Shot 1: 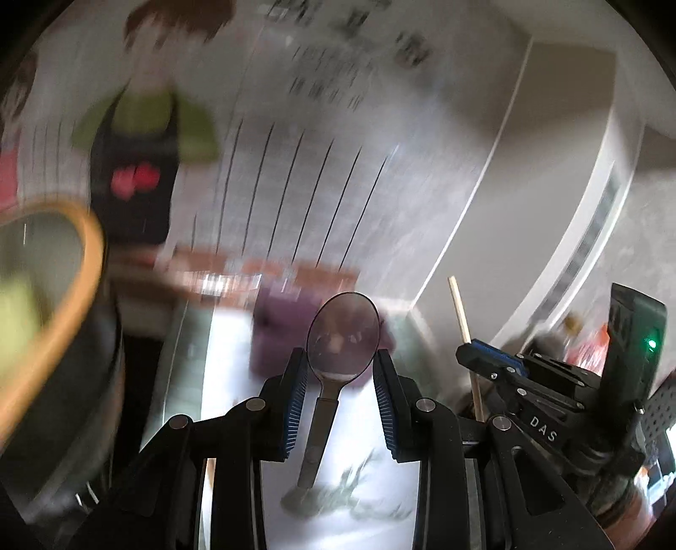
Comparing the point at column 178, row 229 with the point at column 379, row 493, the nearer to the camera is the point at column 379, row 493.
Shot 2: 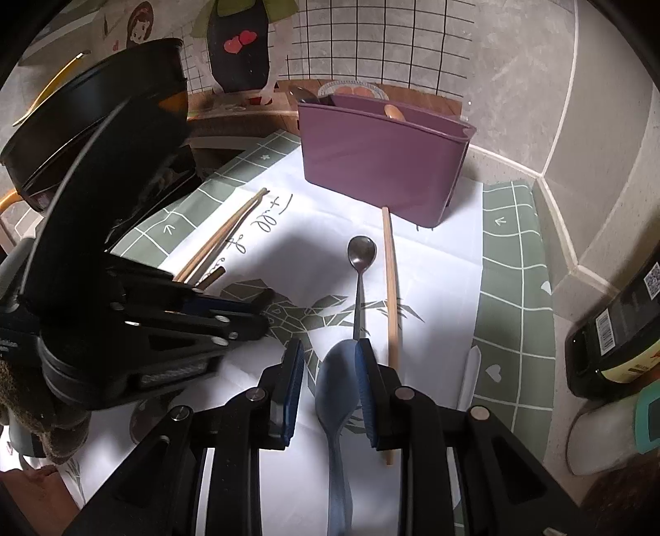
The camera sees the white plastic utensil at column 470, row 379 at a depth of 6 inches.
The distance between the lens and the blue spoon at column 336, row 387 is 5 inches.
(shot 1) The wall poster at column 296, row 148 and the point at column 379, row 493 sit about 18 inches from each other.
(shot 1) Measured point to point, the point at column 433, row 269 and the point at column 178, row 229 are 18 inches apart.
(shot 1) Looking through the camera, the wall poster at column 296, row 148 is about 12 inches away.
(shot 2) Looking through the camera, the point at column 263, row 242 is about 10 inches away.
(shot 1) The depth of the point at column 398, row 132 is 12 inches.
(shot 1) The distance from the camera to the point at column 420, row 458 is 3 inches.
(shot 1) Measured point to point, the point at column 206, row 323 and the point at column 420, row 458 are 16 inches apart.
